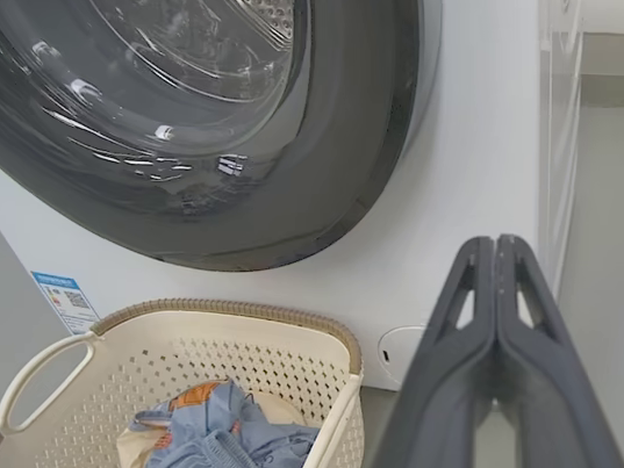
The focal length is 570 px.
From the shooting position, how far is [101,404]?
624 mm

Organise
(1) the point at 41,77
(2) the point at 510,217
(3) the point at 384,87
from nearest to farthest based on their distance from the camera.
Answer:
(3) the point at 384,87
(2) the point at 510,217
(1) the point at 41,77

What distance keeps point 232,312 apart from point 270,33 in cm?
27.8

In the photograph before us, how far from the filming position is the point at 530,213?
0.395 meters

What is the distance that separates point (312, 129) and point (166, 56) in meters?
0.199

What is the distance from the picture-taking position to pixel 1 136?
1.803 ft

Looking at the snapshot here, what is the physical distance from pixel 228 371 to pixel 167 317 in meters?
0.081

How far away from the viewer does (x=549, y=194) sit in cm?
43.4

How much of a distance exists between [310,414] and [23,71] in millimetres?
404

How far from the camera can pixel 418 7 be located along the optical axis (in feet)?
0.975

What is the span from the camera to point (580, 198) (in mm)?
810

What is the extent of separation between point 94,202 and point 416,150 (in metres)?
0.288

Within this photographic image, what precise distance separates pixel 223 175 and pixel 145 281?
0.232 m

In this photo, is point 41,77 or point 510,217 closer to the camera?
point 510,217

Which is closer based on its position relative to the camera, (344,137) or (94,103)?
(344,137)

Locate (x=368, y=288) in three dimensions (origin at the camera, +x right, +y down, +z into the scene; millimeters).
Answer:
(51, 49, 519)

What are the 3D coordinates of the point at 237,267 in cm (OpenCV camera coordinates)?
(-5.7, 2.7, 51.3)

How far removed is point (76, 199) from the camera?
0.554 meters

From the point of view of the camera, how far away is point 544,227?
0.433m

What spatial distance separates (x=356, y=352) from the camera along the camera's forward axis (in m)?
0.503

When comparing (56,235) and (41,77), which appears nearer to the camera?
(41,77)

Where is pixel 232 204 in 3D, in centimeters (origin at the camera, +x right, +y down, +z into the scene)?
(-5.7, -2.3, 47.0)

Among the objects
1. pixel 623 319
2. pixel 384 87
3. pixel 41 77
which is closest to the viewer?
pixel 384 87
